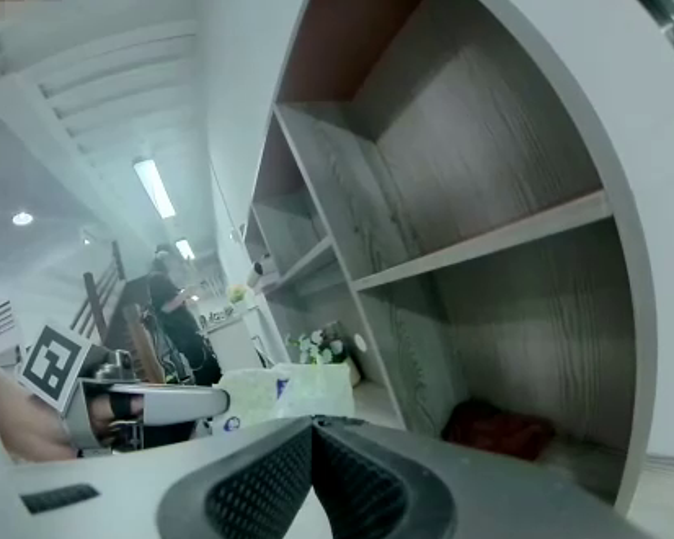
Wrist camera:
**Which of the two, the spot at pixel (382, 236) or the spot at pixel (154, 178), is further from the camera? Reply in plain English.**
Between the spot at pixel (382, 236) and the spot at pixel (154, 178), the one lying at greater depth is the spot at pixel (154, 178).

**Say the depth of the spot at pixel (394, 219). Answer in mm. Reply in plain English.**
The z-distance from the camera to the spot at pixel (394, 219) is 346 millimeters.

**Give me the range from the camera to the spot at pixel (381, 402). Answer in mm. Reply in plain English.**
Seen from the camera, the spot at pixel (381, 402) lies at a depth of 501 millimeters.

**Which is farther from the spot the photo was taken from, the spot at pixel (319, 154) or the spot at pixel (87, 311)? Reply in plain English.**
Of the spot at pixel (319, 154) and the spot at pixel (87, 311), the one farther from the camera is the spot at pixel (87, 311).

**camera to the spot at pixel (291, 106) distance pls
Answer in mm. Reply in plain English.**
The distance between the lens and the spot at pixel (291, 106) is 317 millimeters.

